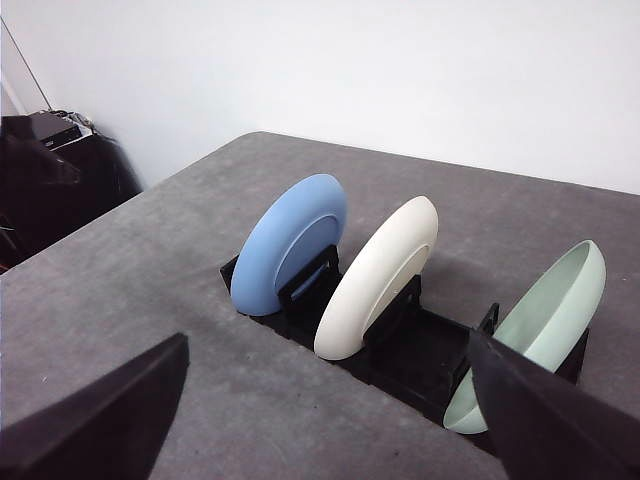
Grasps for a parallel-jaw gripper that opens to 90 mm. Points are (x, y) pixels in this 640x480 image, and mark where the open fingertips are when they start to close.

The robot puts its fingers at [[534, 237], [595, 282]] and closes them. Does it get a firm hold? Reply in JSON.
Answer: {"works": false, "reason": "finger_hits_object"}

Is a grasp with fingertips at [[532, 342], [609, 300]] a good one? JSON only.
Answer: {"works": false, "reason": "finger_hits_object"}

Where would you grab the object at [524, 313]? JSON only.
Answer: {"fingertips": [[516, 268], [608, 267]]}

